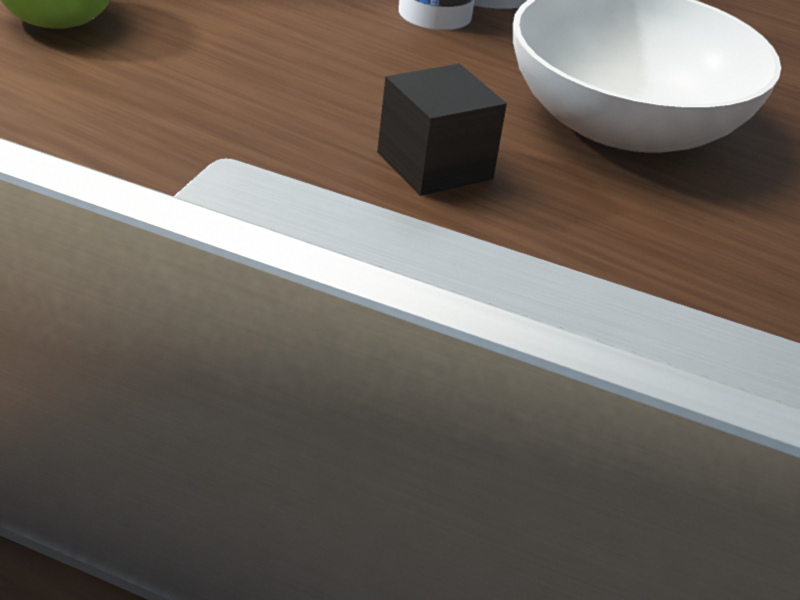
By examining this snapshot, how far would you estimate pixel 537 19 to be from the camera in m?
0.703

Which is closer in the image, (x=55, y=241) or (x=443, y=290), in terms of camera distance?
(x=443, y=290)

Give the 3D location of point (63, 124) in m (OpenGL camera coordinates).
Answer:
(-0.170, 0.089, -0.632)

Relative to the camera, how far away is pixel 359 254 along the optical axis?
0.549 m

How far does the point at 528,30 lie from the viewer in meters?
0.695

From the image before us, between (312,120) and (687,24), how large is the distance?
0.230 metres

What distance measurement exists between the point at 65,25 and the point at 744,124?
38.7 cm

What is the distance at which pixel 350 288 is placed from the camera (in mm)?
198

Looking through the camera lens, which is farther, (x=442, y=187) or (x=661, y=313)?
(x=442, y=187)

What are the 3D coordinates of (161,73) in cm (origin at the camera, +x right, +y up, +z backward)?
(-13.1, 12.4, -68.5)

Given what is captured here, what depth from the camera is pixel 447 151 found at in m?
0.606

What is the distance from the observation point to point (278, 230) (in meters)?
0.557

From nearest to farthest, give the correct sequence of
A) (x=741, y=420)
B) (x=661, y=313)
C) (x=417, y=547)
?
(x=741, y=420)
(x=417, y=547)
(x=661, y=313)

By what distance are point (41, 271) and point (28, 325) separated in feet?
0.093

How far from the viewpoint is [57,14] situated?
26.99 inches

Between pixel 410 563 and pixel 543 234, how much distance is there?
337mm

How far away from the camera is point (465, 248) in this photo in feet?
1.841
